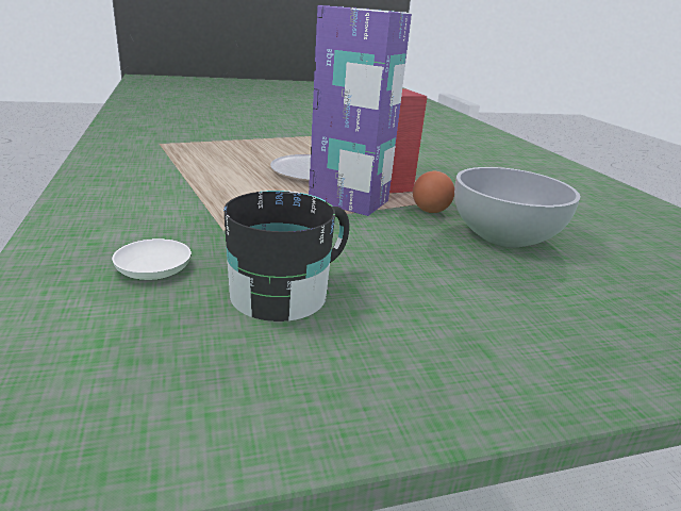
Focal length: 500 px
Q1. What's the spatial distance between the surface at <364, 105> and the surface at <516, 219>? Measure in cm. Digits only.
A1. 22

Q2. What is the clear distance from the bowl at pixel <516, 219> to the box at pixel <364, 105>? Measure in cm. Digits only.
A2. 10

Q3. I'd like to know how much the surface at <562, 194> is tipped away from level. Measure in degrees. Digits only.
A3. 86

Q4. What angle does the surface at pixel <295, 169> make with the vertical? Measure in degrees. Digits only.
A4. 88

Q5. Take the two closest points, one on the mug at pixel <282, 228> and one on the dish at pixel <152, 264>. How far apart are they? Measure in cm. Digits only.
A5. 5

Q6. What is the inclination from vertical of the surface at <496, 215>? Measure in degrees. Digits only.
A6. 9

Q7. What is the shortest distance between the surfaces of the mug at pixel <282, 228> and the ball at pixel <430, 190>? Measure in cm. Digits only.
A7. 20

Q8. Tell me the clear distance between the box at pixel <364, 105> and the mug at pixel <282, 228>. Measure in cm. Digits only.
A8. 16

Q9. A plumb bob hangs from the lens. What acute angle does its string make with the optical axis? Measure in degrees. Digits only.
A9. 63

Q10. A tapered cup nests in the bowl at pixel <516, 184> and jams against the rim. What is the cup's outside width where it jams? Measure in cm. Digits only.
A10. 13

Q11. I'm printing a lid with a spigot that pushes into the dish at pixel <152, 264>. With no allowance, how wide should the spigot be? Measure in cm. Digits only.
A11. 7

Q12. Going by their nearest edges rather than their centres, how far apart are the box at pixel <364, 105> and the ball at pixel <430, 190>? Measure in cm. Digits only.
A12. 3

